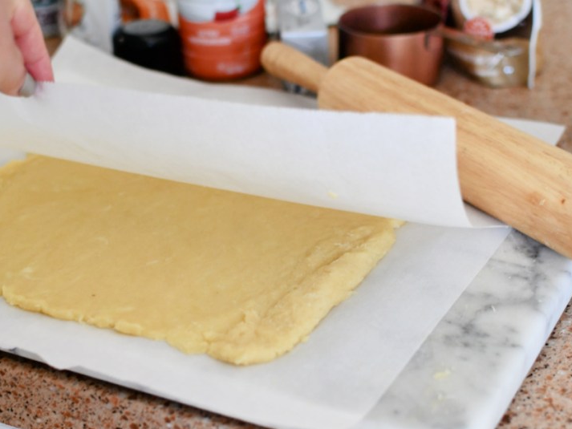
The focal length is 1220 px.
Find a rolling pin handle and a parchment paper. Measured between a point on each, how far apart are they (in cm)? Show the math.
Rolling pin handle: at (292, 66), depth ≈ 98.5 cm
Parchment paper: at (246, 147), depth ≈ 77.0 cm
Offset in the image plane ≈ 8.6 cm
Depth offset = 98.5 - 77.0 = 21.5 cm
Total distance = √(offset in the image plane² + depth offset²) = √(8.6² + 21.5²) = 23.2 cm
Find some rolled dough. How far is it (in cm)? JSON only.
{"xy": [151, 255], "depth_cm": 79.1}
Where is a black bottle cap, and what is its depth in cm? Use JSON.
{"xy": [149, 45], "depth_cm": 108.0}
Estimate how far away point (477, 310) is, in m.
0.728
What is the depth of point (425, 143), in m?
0.715
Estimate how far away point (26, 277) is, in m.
0.781
